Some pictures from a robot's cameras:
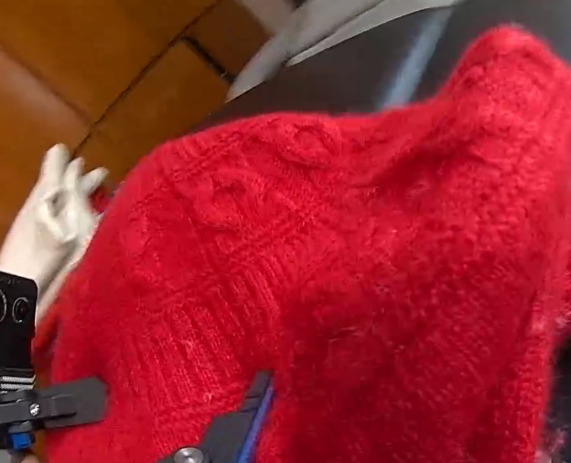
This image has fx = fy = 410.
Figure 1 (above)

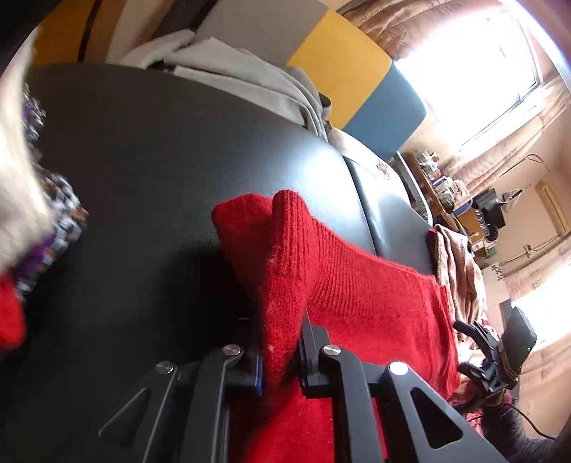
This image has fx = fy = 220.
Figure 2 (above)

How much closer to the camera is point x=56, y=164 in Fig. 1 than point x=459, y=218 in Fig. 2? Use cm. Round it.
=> 119 cm
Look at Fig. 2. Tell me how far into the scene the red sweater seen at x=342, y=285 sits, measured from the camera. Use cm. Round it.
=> approx. 21 cm
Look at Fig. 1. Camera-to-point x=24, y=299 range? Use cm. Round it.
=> approx. 23 cm
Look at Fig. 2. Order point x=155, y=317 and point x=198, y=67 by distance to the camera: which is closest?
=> point x=155, y=317
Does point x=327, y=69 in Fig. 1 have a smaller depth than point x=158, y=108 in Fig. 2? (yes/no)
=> no
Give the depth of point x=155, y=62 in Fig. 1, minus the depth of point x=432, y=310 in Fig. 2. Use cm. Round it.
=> 91 cm
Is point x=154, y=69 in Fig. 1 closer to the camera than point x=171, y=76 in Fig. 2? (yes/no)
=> no
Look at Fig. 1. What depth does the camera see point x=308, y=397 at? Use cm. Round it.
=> approx. 9 cm
